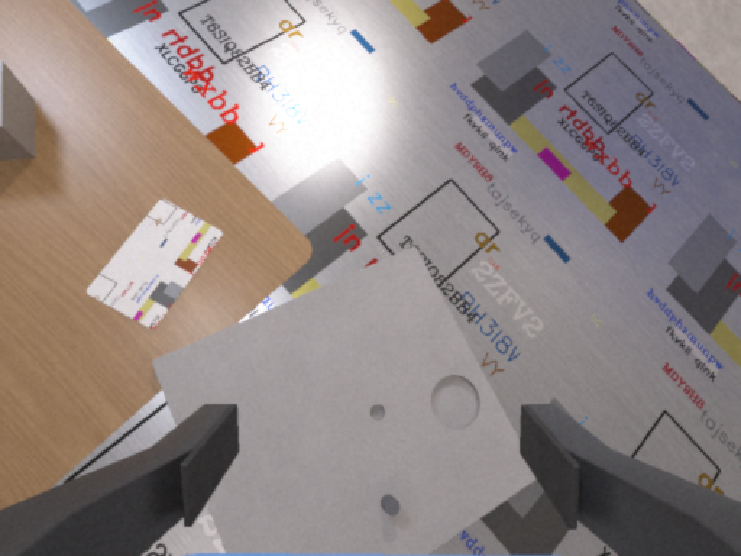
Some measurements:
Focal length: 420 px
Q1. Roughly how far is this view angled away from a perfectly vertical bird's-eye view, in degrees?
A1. approx. 20 degrees

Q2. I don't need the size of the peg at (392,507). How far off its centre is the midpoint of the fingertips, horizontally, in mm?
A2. approx. 75 mm

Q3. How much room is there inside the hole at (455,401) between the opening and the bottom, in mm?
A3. approx. 6 mm

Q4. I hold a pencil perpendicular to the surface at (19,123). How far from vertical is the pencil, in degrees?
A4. approx. 90 degrees

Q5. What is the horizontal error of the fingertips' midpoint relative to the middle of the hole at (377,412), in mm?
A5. approx. 40 mm

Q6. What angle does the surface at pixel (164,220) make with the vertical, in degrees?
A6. approx. 90 degrees

